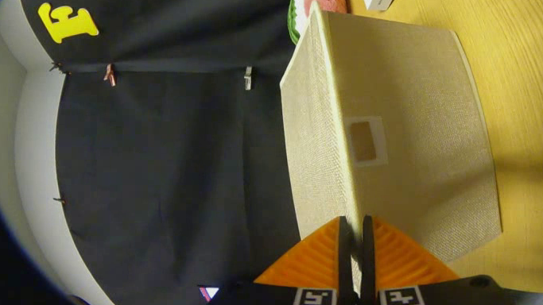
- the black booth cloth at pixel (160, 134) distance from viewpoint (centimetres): 113
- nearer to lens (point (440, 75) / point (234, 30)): point (440, 75)
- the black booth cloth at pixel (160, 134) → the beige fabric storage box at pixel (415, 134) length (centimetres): 113
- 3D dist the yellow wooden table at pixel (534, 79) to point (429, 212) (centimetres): 17
